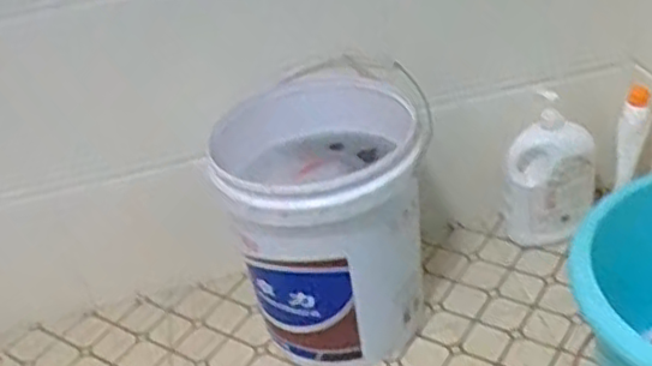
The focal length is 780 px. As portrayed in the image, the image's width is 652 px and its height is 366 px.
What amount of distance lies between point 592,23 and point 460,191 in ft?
1.222

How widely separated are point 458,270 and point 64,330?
0.718 metres

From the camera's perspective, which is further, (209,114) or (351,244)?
(209,114)

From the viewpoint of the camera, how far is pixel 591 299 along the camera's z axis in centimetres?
79.9

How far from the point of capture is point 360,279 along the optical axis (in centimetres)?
111.1

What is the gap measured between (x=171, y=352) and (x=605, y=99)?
0.884m

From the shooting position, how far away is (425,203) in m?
1.448

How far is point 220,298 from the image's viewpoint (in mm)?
1421

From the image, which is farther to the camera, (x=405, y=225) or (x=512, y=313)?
(x=512, y=313)

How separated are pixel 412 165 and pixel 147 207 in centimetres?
70.2

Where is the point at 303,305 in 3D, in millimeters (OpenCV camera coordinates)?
(-34, 181, 1153)

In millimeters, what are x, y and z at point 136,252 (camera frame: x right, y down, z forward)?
(-414, 152, 1705)

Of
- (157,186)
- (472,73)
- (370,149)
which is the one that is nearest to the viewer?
(370,149)

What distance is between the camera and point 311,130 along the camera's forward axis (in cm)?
121.2

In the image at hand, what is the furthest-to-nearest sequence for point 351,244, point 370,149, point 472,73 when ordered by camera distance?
point 472,73, point 370,149, point 351,244

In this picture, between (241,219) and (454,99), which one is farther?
(454,99)

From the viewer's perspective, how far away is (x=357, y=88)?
120.6cm

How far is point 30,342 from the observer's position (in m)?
1.404

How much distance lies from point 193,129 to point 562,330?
29.76 inches

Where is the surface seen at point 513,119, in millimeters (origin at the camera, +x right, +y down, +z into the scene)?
(337, -115, 1410)

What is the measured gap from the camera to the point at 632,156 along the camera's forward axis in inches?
51.60

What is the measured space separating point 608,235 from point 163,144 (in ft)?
2.735

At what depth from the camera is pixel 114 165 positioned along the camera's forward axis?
1.392 meters
